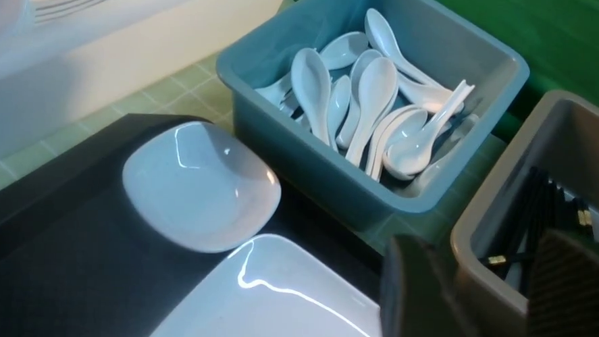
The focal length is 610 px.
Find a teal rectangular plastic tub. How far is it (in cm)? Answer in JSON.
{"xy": [446, 45], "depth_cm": 65.6}
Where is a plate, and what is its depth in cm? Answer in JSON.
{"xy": [271, 302], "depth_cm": 47.4}
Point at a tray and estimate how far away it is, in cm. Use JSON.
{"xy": [58, 277], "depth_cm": 46.1}
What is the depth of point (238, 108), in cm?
53.7
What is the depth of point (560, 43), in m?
0.627
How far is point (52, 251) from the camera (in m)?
0.475
